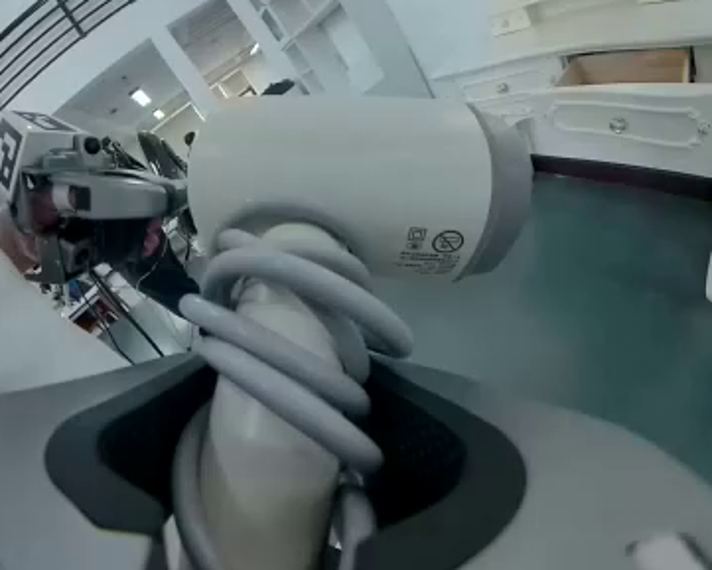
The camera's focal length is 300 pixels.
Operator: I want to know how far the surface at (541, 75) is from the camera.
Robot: 70.1 cm
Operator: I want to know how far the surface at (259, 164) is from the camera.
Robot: 9.9 cm
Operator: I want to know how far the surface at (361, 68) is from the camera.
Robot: 184.1 cm
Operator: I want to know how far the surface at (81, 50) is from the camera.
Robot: 166.6 cm
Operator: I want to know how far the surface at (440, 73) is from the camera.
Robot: 93.3 cm
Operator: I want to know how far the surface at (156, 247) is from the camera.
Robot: 22.6 cm
